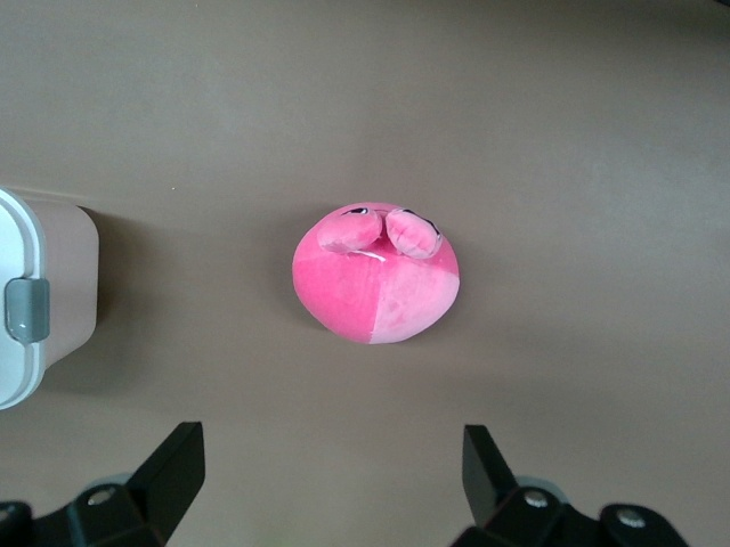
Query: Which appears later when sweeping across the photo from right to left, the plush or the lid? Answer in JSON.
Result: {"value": "the lid"}
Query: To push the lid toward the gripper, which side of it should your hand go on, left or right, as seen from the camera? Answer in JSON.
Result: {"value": "left"}
